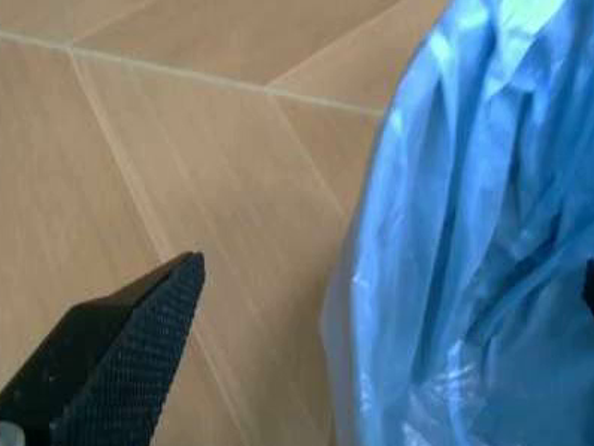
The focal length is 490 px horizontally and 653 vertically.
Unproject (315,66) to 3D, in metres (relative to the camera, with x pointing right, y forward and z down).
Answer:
(0.020, 0.468, -0.111)

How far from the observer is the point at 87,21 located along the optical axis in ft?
1.671

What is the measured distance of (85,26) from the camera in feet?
1.663

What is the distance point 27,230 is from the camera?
41.6 centimetres

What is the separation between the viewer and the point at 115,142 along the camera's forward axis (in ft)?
1.466

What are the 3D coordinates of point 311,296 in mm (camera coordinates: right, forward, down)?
(12, 374, 43)

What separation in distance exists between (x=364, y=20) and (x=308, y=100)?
0.096m

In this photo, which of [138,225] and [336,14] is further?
[336,14]

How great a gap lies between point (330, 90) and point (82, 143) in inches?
8.66

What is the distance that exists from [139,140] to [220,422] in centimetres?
20.7

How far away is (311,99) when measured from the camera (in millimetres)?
453

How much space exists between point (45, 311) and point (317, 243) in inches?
8.19

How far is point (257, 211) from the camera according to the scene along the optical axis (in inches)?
16.07

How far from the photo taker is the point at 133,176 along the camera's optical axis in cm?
43.1

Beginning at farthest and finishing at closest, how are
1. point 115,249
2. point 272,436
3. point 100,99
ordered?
point 100,99 > point 115,249 > point 272,436

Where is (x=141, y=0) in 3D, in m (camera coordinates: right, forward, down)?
(-0.153, 0.517, -0.165)

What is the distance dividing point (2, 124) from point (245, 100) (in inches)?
8.34

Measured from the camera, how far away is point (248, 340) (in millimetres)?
363

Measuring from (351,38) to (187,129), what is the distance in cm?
17.0

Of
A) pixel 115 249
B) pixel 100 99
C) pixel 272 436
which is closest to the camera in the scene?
pixel 272 436

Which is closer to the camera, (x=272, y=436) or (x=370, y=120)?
(x=272, y=436)

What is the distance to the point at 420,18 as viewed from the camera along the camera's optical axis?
19.12 inches

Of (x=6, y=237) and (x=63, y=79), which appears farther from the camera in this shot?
(x=63, y=79)
